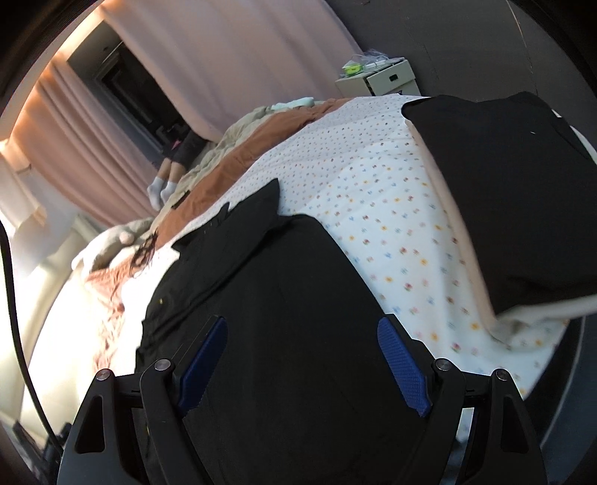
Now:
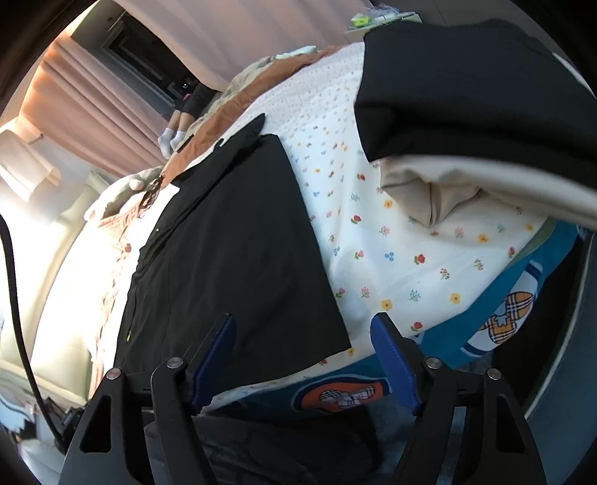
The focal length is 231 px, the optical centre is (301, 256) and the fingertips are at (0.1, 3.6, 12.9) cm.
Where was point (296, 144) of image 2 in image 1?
[347, 237]
